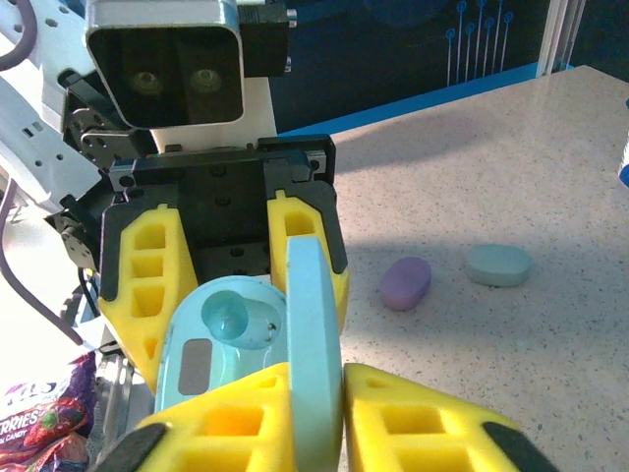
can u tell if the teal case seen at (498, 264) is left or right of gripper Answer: right
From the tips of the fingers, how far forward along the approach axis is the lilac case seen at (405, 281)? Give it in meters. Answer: 0.258
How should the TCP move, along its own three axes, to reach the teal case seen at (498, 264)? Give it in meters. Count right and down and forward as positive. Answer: 0.178, 0.116, 0.262
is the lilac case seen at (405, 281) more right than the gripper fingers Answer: Yep
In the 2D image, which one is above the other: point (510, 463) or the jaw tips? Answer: The jaw tips
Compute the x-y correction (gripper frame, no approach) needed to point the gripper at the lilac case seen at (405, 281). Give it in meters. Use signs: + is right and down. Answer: 0.086, 0.135
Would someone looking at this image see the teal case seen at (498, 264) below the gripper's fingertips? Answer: Nope
